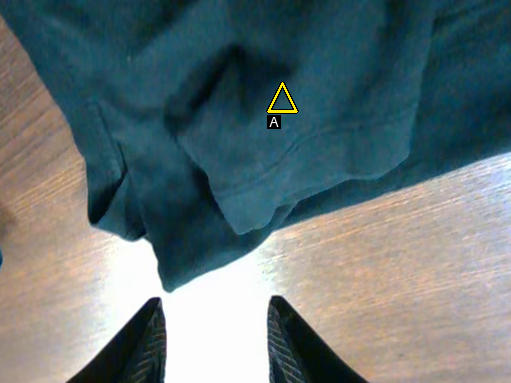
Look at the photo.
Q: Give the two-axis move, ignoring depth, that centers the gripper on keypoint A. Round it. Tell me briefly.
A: That's 2 centimetres right and 5 centimetres up.
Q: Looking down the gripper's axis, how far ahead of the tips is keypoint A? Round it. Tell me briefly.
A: Approximately 6 centimetres.
